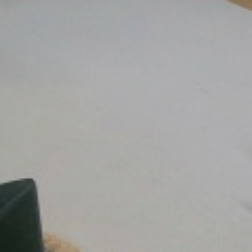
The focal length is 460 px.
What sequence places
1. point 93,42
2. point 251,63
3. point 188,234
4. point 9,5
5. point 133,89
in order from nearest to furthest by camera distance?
point 188,234
point 133,89
point 251,63
point 93,42
point 9,5

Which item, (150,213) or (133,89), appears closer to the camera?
(150,213)

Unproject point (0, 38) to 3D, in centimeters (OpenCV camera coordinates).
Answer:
(-12.4, -8.8, 50.6)

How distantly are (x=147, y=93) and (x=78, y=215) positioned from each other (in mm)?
163

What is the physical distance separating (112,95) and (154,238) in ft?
0.569

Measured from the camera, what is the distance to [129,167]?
0.306 meters

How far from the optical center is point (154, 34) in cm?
52.4

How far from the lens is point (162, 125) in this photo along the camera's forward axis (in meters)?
0.353

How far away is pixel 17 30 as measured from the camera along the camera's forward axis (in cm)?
52.8

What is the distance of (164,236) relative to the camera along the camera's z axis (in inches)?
9.74

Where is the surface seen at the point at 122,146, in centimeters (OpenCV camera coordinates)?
(-0.1, 1.4, 32.8)

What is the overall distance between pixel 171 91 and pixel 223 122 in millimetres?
67

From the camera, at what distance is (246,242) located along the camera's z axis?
240 mm

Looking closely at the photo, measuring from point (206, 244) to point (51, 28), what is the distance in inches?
14.42

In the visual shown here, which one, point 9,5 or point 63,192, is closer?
point 63,192

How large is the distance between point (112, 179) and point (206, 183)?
0.060m

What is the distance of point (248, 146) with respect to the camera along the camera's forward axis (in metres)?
0.325

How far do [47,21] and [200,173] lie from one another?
33.0 centimetres

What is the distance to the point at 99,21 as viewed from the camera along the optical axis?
55.9cm

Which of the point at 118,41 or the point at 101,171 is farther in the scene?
the point at 118,41

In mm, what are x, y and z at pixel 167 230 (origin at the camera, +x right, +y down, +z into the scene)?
(23, 58, 252)

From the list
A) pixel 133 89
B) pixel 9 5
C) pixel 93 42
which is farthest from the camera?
pixel 9 5

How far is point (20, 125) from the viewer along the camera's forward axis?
35.4 cm
